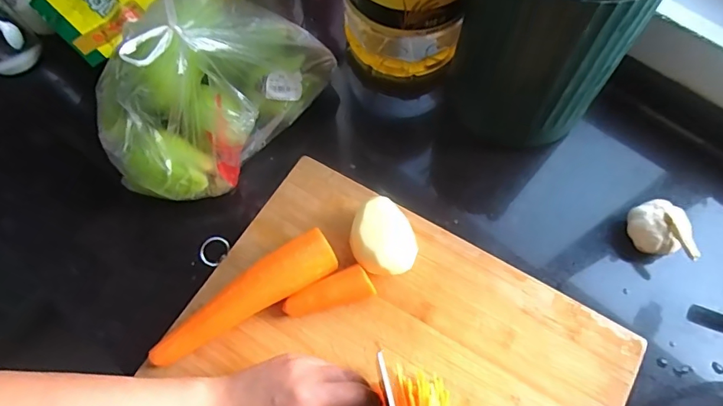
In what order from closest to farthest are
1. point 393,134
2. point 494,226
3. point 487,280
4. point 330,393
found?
point 330,393, point 487,280, point 494,226, point 393,134

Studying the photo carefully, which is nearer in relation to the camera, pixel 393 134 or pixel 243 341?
pixel 243 341

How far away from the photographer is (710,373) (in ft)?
1.401

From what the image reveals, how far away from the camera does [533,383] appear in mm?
414

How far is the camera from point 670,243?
0.446 metres

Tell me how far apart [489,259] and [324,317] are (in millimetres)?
168

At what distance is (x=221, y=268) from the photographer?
453 millimetres

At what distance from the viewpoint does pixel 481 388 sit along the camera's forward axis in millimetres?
410

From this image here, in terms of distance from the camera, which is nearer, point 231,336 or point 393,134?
point 231,336

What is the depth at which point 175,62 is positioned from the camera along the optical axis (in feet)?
1.333

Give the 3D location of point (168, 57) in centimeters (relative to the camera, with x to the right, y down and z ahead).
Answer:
(-16.5, -12.4, 40.3)

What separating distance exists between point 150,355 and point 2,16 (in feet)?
1.399

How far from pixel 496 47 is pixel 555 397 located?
0.310m

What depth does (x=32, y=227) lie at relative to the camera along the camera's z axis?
50.4 cm

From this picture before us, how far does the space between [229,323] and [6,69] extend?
16.90 inches

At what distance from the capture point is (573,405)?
15.96 inches

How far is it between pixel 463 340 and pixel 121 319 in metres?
0.334

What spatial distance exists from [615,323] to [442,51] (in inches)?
13.68

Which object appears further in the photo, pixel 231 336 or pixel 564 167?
pixel 564 167

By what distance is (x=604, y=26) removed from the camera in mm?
359

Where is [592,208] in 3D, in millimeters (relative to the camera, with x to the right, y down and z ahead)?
(245, 6, 501)

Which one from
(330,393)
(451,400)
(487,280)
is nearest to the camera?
(330,393)

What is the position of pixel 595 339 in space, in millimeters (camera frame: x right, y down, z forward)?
(211, 123, 426)
